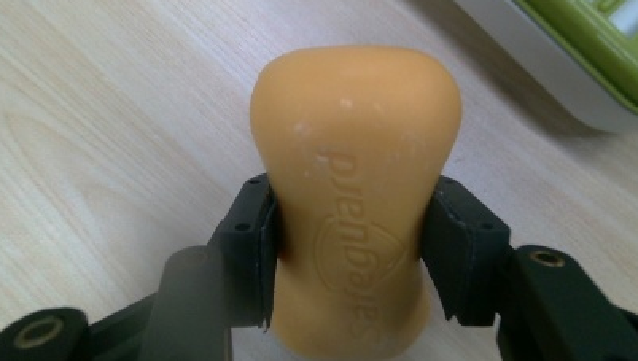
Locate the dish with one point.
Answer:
(586, 61)

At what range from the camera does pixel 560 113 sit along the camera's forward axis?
12.3 cm

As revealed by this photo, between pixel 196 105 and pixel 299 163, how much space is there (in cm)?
7.7

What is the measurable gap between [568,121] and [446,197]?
7.7 centimetres

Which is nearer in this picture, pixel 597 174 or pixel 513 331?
pixel 513 331

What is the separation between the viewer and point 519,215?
123mm

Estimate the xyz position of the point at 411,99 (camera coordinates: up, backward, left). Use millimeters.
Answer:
(16, -69, -18)

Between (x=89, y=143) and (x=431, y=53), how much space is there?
0.134 meters

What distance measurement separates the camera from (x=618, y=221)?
0.122 metres

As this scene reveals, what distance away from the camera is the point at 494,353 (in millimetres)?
123

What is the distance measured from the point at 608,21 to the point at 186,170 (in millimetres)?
136

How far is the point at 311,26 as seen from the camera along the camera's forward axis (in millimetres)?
129

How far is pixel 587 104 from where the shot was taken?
10.3cm

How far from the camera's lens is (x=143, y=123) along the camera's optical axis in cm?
13.2

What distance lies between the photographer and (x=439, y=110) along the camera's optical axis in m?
0.072

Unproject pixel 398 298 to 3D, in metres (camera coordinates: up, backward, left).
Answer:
(-0.029, -0.085, -0.020)

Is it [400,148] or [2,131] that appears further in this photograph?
[2,131]
